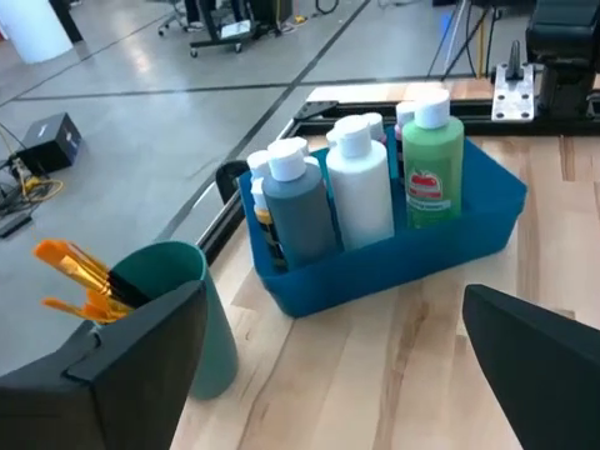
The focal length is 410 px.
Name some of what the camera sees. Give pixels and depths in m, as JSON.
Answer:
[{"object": "grey-blue bottle", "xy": [294, 206], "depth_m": 0.310}, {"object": "teal cup", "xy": [219, 355], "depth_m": 0.318}, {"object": "white bottle", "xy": [359, 188], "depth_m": 0.322}, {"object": "green bottle", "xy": [433, 164], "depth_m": 0.329}]

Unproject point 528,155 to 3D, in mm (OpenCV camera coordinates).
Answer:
(280, -85, 495)

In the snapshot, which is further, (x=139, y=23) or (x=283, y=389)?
(x=139, y=23)

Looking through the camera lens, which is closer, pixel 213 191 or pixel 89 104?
pixel 213 191

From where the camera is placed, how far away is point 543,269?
36.7 cm

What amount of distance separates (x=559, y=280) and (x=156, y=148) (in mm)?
2702

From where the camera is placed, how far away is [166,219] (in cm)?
206.7

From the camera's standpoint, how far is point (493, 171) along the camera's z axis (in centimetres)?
39.8

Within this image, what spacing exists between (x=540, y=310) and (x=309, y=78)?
10.519 feet

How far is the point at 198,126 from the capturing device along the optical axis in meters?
2.84

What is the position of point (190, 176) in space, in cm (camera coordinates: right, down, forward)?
(-63.1, -27.7, 233.8)

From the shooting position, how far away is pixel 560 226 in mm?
401

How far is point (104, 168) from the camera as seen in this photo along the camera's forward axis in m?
2.65

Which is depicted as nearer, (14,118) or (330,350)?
(330,350)

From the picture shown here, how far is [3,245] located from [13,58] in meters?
4.41

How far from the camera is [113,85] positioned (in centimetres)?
395.9

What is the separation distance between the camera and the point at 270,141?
96.79 inches

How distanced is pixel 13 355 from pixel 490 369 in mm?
1969
